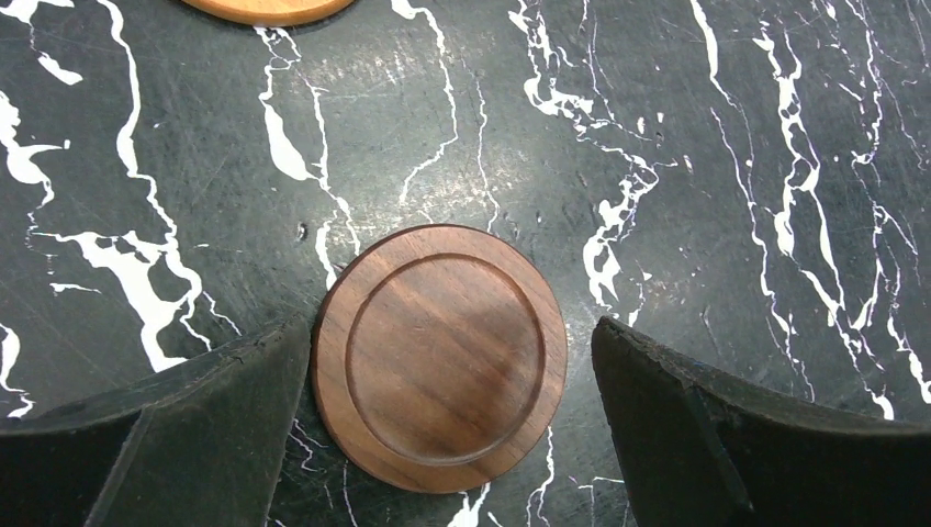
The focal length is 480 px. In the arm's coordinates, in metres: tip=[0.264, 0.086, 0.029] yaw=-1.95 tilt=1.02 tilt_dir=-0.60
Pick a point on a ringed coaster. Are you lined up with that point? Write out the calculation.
Ringed coaster: pixel (437, 361)
Where the gripper would land, going straight down: (439, 324)
Error right in the image ≈ 0.000 m
Error up in the image ≈ -0.013 m
Image right, in the arm's axes = (cos(yaw), sin(yaw)) = (cos(-1.95), sin(-1.95)) = (-0.370, -0.929)
Image up, in the arm's axes = (-sin(yaw), cos(yaw)) = (0.929, -0.370)
Move = error right × image right + error up × image up = 0.000 × (-0.370, -0.929) + (-0.013) × (0.929, -0.370) = (-0.012, 0.005) m
Target = tip + move = (0.264, 0.086) + (-0.012, 0.005) = (0.252, 0.091) m
Distance to move = √((-0.012)² + 0.005²) = 0.013 m
Lined up (within 0.02 m)? 0.013 < 0.02, so yes
